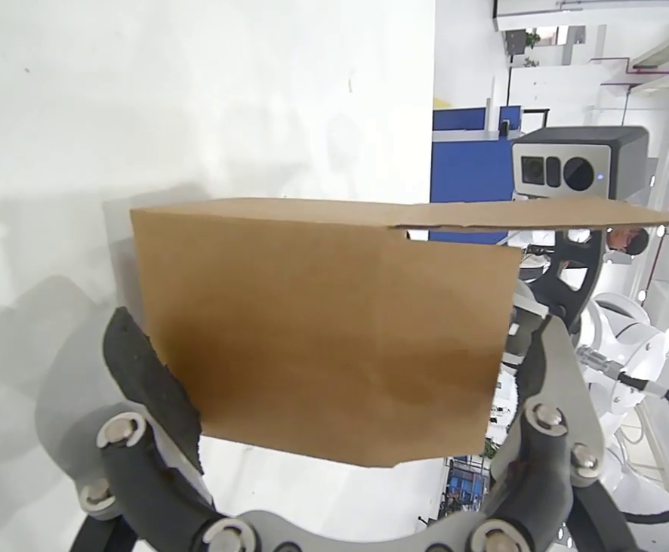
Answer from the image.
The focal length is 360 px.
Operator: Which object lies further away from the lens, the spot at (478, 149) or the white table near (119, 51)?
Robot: The spot at (478, 149)
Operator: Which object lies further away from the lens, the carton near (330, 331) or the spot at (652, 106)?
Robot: The spot at (652, 106)
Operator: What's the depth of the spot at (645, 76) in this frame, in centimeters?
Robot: Approximately 547.9 centimeters
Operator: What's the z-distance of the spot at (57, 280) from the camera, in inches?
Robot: Approximately 4.4 inches
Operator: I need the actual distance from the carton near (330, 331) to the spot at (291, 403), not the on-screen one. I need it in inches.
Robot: Approximately 1.2 inches
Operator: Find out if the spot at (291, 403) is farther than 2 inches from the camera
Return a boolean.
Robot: True
